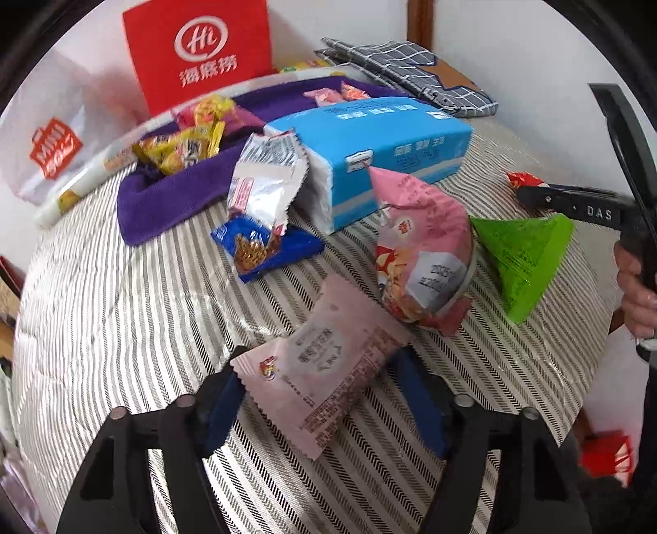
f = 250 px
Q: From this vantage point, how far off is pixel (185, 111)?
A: approximately 21.3 cm
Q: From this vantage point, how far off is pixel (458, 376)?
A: approximately 11.2 cm
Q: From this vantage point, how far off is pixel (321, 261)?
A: approximately 15.1 cm
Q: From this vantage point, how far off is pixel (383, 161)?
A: approximately 13.6 cm
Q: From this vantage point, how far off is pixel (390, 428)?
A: approximately 10.2 cm
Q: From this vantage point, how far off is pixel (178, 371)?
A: approximately 11.7 cm
